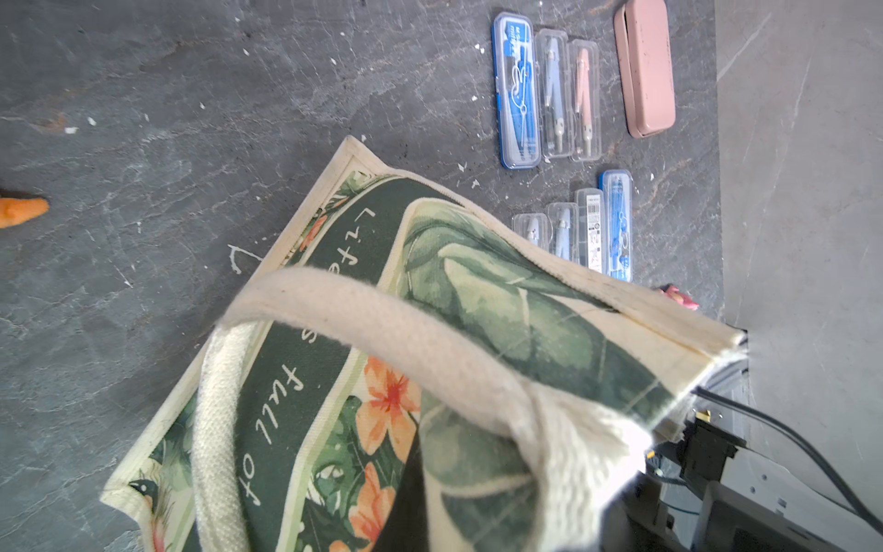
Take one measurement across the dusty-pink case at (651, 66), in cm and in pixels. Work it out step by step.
Real size ≈ 7.3 cm
Opposite edges: (620, 70), (671, 65)
Size in the image = √((671 - 620)² + (70 - 65)²) = 51 px
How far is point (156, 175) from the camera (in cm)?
24.9
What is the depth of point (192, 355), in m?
0.268
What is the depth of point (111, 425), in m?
0.251
